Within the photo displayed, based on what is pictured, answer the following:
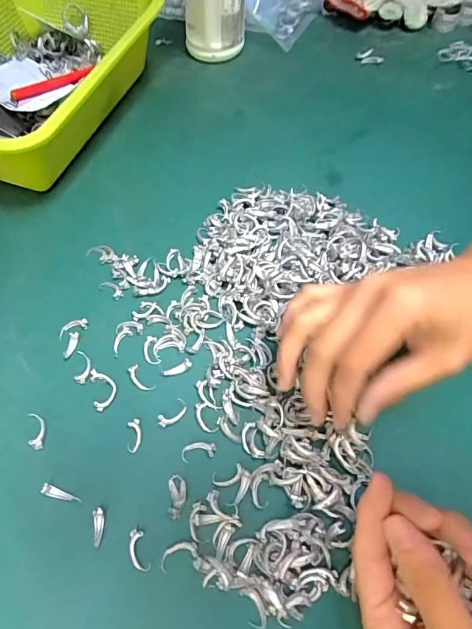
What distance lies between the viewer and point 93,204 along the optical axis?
383 millimetres

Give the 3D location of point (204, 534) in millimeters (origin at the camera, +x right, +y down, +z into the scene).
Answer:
(-20, 127, 244)

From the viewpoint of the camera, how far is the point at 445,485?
0.886 feet

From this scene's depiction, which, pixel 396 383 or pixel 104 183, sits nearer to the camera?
pixel 396 383

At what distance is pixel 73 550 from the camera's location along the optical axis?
23.2 centimetres

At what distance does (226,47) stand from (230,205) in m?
0.237

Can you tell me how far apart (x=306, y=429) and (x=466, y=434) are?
10.0 cm

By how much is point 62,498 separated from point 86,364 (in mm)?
89

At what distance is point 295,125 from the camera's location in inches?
18.38

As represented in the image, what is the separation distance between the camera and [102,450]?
263 mm

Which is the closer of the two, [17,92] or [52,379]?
[52,379]

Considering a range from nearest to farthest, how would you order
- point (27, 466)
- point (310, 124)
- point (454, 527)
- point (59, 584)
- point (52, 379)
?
1. point (454, 527)
2. point (59, 584)
3. point (27, 466)
4. point (52, 379)
5. point (310, 124)

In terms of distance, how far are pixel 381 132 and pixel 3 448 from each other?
0.444m

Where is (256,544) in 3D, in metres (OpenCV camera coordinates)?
(0.010, 0.129, 0.241)

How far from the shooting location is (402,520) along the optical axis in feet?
0.659

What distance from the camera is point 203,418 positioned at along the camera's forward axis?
0.280 m

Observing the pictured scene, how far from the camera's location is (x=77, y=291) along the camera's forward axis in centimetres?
33.1

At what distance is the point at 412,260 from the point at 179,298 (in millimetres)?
181

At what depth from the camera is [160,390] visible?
28.8 centimetres

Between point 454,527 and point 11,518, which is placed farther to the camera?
point 11,518

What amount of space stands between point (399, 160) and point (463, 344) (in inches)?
10.56

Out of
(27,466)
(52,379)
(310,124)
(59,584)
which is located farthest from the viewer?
(310,124)

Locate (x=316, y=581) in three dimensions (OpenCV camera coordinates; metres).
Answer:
(0.041, 0.143, 0.233)
